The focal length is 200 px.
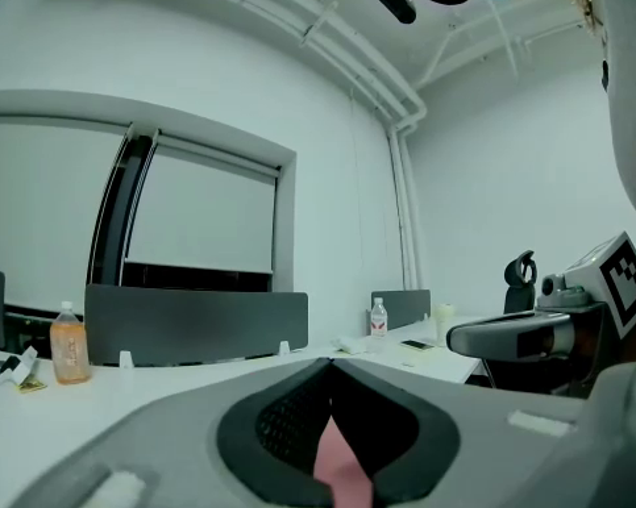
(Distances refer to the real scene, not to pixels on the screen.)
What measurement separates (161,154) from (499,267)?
229.7cm

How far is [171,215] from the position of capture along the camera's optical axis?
78.8cm

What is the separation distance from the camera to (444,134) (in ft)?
5.395

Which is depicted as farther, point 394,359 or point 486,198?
point 486,198

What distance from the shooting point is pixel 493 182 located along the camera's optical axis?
50.73 inches

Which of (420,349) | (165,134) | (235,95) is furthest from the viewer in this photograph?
(235,95)

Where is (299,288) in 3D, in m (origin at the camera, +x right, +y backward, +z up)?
(-0.085, -0.904, -0.161)

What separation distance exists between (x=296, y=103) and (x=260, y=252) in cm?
100.3

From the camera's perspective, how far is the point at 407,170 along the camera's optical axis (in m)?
1.858

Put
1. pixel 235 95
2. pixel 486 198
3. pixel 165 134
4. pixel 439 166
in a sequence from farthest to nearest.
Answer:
pixel 439 166 > pixel 486 198 > pixel 235 95 > pixel 165 134

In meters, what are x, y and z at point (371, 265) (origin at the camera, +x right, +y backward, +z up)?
(0.360, -1.294, -0.074)

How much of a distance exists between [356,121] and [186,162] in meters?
1.396

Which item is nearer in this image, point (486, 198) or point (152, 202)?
point (152, 202)

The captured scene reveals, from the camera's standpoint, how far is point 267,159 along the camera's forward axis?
109.0cm

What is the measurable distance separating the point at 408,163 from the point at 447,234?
2.836 ft

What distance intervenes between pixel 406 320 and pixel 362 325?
0.358 meters

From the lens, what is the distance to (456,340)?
0.429 ft

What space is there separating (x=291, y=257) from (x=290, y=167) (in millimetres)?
523

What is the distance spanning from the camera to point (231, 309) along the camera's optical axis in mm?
637

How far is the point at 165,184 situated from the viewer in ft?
2.563

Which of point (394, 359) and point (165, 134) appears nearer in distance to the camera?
point (394, 359)

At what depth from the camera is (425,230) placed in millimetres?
1739

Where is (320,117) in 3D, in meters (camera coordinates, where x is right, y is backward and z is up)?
(0.012, -1.251, 0.961)
